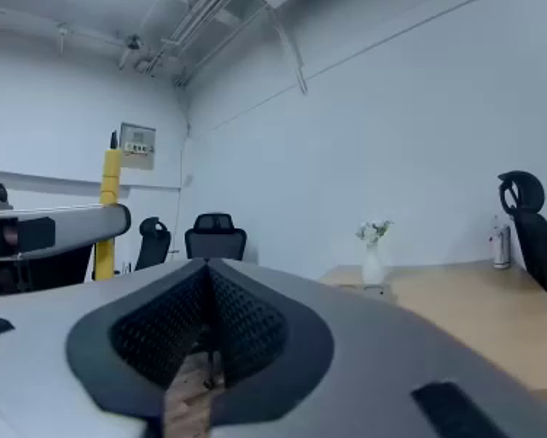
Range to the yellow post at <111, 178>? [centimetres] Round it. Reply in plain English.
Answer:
It's about 14cm away.
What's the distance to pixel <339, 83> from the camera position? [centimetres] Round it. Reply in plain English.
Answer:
Roughly 141cm.
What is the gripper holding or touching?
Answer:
Nothing that can be seen
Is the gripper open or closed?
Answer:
It can't be told from this photo, as no gripper fingers are clearly visible.
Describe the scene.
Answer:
This is a room with white walls, exposed pipes along the ceiling and several black office chairs. On the right is a light wood table with a white vase of flowers and a spray can. A yellow post stands on the left, and a large grey and black shape, mirrored down the middle, fills the foreground.
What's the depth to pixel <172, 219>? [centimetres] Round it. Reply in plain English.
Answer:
258cm.
